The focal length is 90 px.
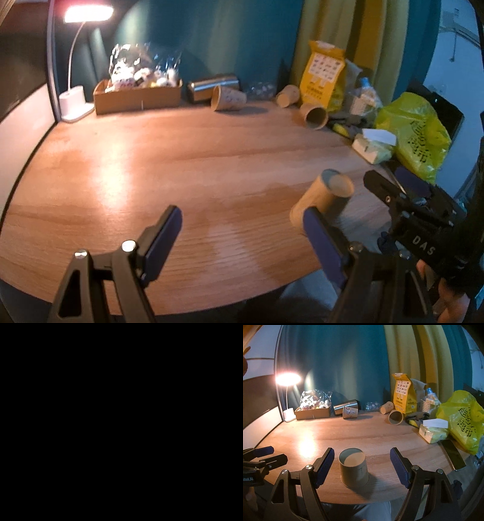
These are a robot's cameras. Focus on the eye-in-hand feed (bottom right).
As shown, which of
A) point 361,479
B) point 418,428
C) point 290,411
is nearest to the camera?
point 361,479

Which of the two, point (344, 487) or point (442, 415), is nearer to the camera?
point (344, 487)

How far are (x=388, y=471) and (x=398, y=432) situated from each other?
0.21m

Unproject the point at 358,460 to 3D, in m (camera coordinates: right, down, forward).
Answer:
(-0.007, 0.070, 0.165)

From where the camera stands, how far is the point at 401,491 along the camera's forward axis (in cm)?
16.1

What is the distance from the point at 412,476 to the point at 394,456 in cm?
3.8

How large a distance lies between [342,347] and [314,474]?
67.8 centimetres

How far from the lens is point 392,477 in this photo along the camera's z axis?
0.20 m

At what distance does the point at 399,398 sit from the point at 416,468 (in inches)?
20.09

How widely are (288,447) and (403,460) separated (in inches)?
16.11

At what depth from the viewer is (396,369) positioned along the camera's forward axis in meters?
0.56

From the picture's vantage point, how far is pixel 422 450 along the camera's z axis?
272 mm

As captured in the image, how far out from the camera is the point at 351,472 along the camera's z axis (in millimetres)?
157

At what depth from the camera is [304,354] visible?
1.349ft

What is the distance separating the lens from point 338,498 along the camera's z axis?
0.15 meters

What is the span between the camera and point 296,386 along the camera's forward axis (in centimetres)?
50.5

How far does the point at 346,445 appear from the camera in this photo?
1.057 feet

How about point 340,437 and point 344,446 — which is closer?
point 344,446

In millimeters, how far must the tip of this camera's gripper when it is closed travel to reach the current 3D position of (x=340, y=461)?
64

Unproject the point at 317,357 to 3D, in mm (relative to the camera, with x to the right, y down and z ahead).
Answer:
(-301, -444, 453)

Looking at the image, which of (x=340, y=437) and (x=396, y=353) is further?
(x=396, y=353)

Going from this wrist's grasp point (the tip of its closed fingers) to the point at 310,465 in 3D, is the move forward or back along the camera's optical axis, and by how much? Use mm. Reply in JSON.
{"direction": "back", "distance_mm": 57}

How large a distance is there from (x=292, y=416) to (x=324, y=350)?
52.3 cm

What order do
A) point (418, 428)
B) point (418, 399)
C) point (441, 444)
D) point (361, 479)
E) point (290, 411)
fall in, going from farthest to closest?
1. point (290, 411)
2. point (418, 399)
3. point (418, 428)
4. point (441, 444)
5. point (361, 479)

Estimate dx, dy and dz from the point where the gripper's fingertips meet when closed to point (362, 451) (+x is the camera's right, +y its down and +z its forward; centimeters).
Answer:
(-0.1, 2.2, 5.6)

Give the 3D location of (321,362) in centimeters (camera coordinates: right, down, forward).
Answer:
(-27.1, -40.7, 48.1)

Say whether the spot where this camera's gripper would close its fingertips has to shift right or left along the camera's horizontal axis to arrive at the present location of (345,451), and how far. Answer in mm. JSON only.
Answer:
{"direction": "left", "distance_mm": 36}
